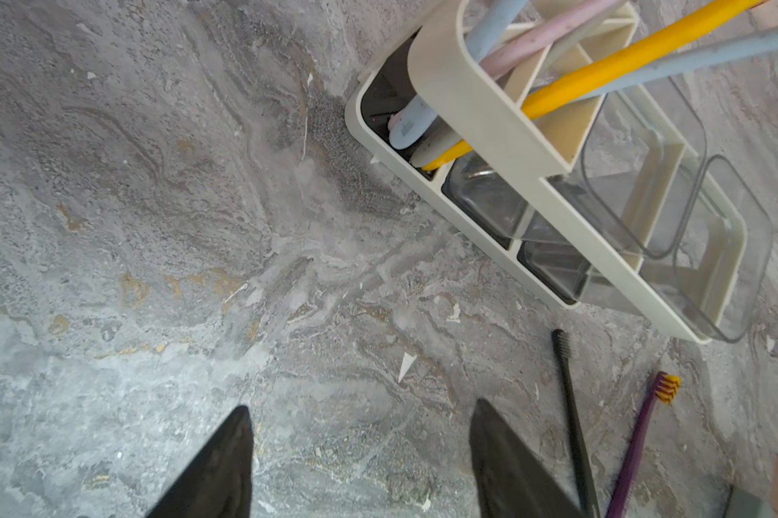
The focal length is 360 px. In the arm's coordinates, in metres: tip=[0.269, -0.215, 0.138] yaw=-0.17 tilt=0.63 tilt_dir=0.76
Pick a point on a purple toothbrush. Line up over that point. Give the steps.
Purple toothbrush: at (636, 446)
Spot straight below the gripper: (275, 310)
Offset right in the picture ≈ 0.318 m
Offset up in the picture ≈ -0.141 m
Picture right, in the arm's axes = (cos(yaw), sin(yaw)) = (cos(-0.17), sin(-0.17)) = (0.986, -0.169)
Picture up, in the arm's axes = (-sin(yaw), cos(yaw)) = (0.169, 0.986)
Move = offset right * picture right + offset up * picture up = 0.318 * (0.986, -0.169) + (-0.141) * (0.169, 0.986) = (0.290, -0.193) m
New position = tip + move = (0.269, -0.215) + (0.290, -0.193) = (0.559, -0.408) m
Length of the move = sqrt(0.290^2 + (-0.193)^2) = 0.348 m
Lined up to begin with (within 0.02 m)? 0.348 >= 0.02, so no
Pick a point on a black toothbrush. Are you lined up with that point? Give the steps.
Black toothbrush: at (571, 417)
Spot straight below the gripper: (275, 310)
Offset right in the picture ≈ 0.238 m
Offset up in the picture ≈ -0.102 m
Picture right, in the arm's axes = (cos(yaw), sin(yaw)) = (cos(-0.17), sin(-0.17)) = (0.986, -0.169)
Picture up, in the arm's axes = (-sin(yaw), cos(yaw)) = (0.169, 0.986)
Move = offset right * picture right + offset up * picture up = 0.238 * (0.986, -0.169) + (-0.102) * (0.169, 0.986) = (0.217, -0.141) m
New position = tip + move = (0.269, -0.215) + (0.217, -0.141) = (0.486, -0.356) m
Length of the move = sqrt(0.217^2 + (-0.141)^2) = 0.259 m
Lined up (within 0.02 m)? 0.259 >= 0.02, so no
